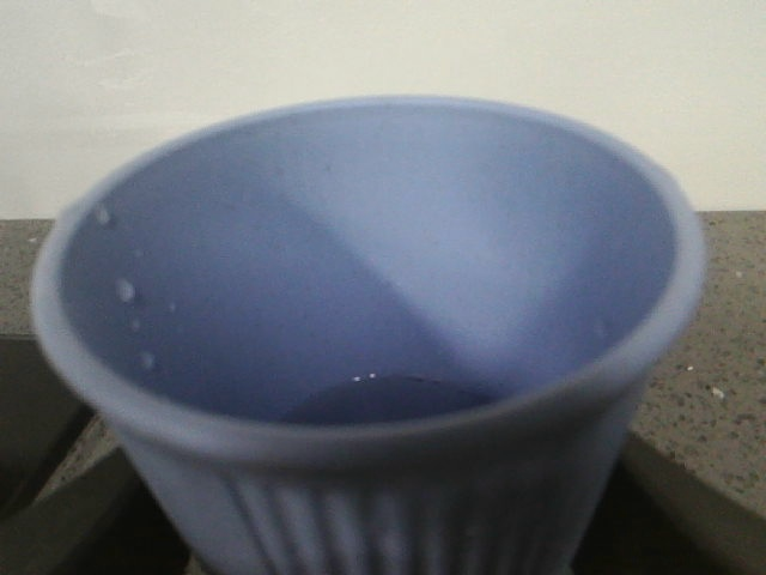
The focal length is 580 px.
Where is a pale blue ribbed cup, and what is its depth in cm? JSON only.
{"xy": [491, 256], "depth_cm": 11.5}
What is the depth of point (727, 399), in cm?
18.5
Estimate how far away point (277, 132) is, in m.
0.11
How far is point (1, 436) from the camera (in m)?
0.19
